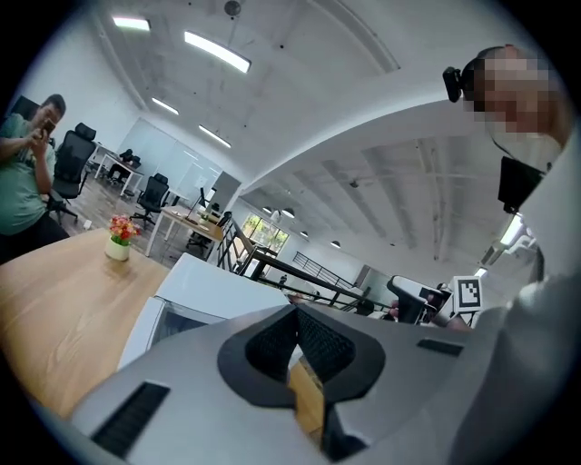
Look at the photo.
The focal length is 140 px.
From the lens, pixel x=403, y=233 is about 3.85 metres away.
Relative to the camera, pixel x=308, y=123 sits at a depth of 2.34 metres.
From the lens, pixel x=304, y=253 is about 6.51 metres away.
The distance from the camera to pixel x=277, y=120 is 2.61 metres.
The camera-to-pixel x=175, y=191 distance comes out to 3.58 metres.
